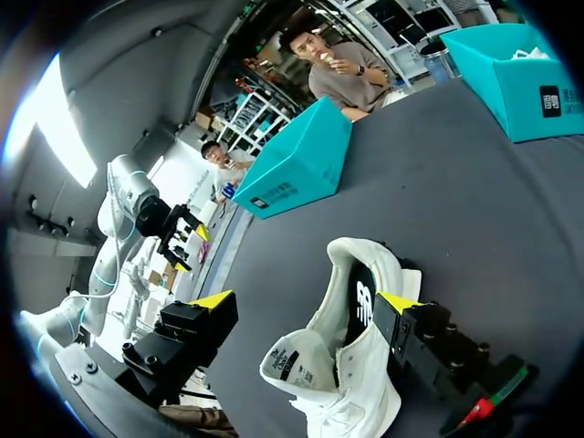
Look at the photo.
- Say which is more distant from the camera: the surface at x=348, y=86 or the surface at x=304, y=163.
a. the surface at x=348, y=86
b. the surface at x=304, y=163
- a
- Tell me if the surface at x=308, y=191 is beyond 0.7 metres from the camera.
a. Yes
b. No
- b
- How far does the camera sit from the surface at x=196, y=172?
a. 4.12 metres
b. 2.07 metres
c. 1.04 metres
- a
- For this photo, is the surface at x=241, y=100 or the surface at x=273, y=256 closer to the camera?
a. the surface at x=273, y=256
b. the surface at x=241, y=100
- a
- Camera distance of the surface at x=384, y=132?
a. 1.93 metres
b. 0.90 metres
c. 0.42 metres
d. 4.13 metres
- c
